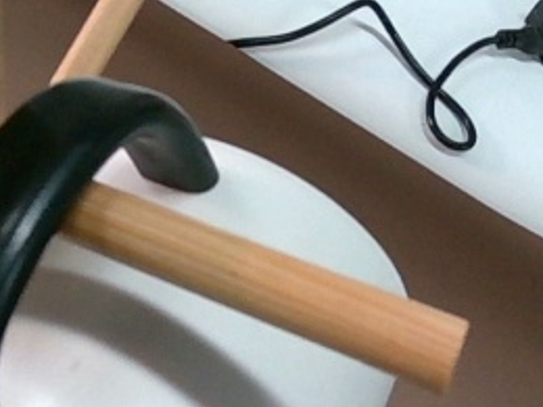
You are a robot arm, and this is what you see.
Q: In three-dimensional space, how far apart are the surface at (483,34) and the surface at (237,188)?
A: Looks like 51.2 cm.
Q: Which is nearer in depth, the surface at (527,49) or the surface at (34,330)?
A: It's the surface at (34,330).
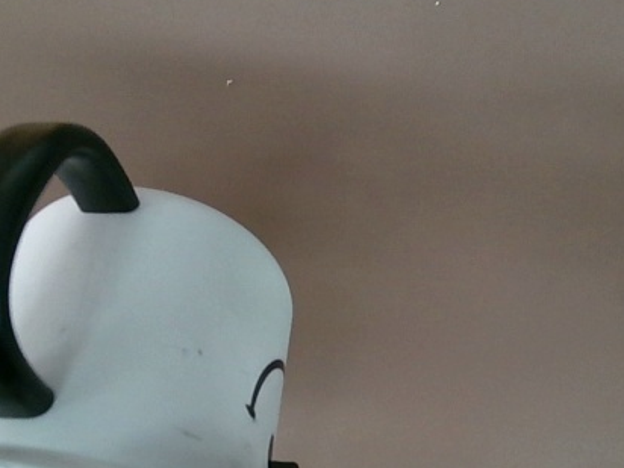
Q: In three-dimensional space, how far apart are the surface at (137,443) and the surface at (103,106)?
A: Looks like 34.4 cm.
Q: Which is nearer in depth, the surface at (412,9) or the surface at (137,443)?
A: It's the surface at (137,443).
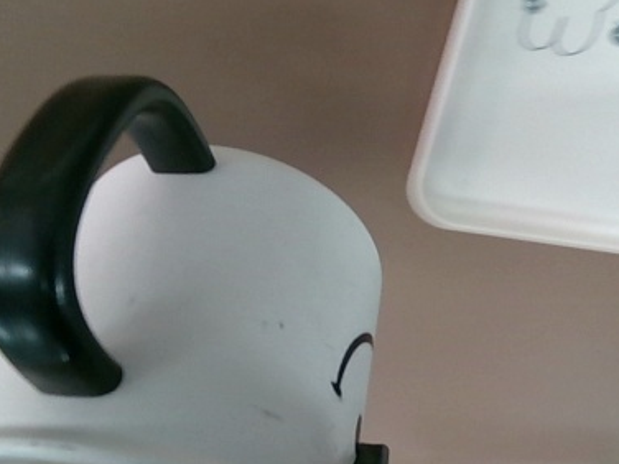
Q: In three-dimensional space, how far apart are the surface at (605,18) and the surface at (265,359)?
A: Looks like 30.1 cm.
Q: Which is nearer in depth, the surface at (540,349) or the surface at (605,18)?
A: It's the surface at (605,18).
